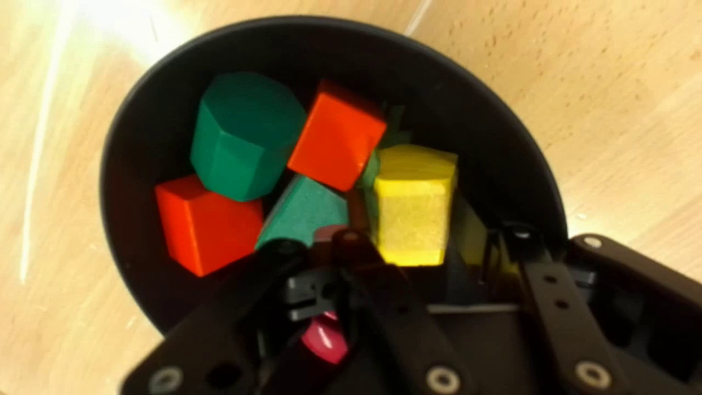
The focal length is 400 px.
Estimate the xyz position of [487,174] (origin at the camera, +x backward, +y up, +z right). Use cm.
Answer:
(-15.0, 0.9, 5.0)

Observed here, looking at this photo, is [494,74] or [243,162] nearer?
[243,162]

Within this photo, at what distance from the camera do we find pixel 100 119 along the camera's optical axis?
0.718 feet

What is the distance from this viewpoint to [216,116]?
140 mm

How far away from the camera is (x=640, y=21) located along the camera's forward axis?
0.150 m

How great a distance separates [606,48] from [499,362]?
138mm

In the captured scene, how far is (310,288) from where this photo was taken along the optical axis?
116mm

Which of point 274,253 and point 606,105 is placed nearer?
point 274,253

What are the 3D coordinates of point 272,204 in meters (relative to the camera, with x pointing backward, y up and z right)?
(-0.189, -0.002, -0.038)

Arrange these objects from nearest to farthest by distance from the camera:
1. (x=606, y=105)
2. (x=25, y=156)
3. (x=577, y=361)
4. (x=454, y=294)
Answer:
(x=577, y=361) → (x=606, y=105) → (x=454, y=294) → (x=25, y=156)

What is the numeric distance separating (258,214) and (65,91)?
132 mm

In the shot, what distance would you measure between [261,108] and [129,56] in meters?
0.099

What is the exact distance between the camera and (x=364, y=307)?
9.2 cm

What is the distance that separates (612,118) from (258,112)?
14.3 centimetres

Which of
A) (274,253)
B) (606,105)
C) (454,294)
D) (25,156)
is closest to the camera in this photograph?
(274,253)

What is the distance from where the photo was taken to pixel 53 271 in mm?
283

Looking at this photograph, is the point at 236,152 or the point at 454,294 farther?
the point at 454,294

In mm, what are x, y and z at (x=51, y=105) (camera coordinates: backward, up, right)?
(-221, 52, -165)

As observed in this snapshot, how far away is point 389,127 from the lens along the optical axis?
0.562ft

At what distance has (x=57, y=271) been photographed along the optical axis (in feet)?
0.928

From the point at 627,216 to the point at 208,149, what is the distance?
18.3 cm

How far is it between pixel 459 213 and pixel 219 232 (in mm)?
101

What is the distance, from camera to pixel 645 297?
0.101m
